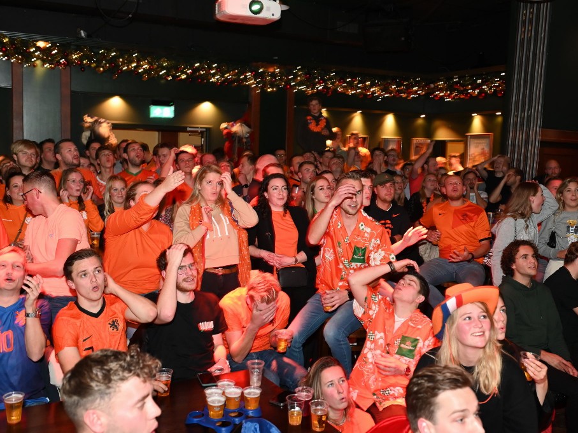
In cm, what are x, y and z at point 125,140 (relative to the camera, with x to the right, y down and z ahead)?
(-235, -109, 864)

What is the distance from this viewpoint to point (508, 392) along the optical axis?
9.45 feet

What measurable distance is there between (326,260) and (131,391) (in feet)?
9.15

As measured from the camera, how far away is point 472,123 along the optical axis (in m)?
13.1

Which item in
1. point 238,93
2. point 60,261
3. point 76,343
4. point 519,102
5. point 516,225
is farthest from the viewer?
point 238,93

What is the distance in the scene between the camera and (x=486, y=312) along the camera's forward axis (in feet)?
9.85

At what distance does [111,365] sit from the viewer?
201 cm

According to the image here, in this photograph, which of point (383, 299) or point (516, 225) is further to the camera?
point (516, 225)

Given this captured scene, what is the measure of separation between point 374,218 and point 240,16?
2758 millimetres

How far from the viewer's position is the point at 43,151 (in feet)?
22.8

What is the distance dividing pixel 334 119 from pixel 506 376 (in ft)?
35.5

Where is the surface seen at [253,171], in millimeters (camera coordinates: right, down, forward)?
(-411, -519, 6970)

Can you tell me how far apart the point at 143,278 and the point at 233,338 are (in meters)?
0.86

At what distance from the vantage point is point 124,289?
336 centimetres

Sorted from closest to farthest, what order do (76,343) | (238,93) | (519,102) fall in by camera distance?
1. (76,343)
2. (519,102)
3. (238,93)

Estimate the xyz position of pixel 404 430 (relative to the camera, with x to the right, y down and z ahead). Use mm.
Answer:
(453, 838, 2344)

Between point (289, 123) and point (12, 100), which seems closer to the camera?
point (12, 100)

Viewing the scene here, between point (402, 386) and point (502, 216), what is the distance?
8.31ft

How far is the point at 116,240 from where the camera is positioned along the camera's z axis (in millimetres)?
4352

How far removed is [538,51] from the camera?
8855 millimetres

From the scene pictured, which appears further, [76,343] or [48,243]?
[48,243]

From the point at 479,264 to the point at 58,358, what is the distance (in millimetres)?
4168

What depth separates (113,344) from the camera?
3278mm
